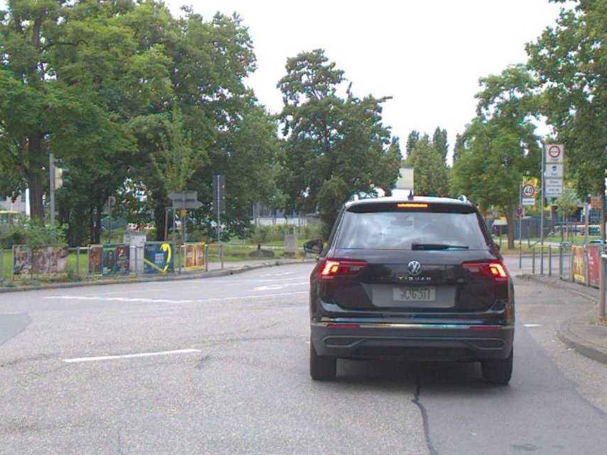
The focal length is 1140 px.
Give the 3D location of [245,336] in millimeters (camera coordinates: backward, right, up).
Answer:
(-13881, -710, -1260)

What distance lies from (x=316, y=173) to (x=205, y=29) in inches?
502

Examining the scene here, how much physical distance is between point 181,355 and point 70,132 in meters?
25.4

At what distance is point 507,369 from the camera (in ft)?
32.6

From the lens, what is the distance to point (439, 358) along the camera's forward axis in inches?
384

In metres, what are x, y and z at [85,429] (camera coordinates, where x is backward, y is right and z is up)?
(-7.79, -1.49, -1.32)

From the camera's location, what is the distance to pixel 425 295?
31.4ft

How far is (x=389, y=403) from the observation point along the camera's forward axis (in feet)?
29.7

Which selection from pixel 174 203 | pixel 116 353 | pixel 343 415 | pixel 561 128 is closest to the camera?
pixel 343 415

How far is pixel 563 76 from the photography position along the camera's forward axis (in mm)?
36365

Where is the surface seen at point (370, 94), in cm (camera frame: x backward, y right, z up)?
(-6801, 396, 753)

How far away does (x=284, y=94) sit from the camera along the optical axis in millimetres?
72384

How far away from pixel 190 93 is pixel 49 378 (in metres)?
46.5

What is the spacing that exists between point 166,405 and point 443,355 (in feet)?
7.75

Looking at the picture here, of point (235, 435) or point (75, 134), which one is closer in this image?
point (235, 435)

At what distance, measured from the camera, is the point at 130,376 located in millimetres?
10346

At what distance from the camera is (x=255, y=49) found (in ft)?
192

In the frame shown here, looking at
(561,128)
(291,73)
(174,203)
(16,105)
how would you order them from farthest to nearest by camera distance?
(291,73) > (174,203) > (561,128) > (16,105)

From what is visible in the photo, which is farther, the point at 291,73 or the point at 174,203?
the point at 291,73

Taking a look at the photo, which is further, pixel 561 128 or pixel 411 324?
pixel 561 128

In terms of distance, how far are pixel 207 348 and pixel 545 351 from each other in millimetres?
3690

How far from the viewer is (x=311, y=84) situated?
72.6 metres

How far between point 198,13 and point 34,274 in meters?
29.1
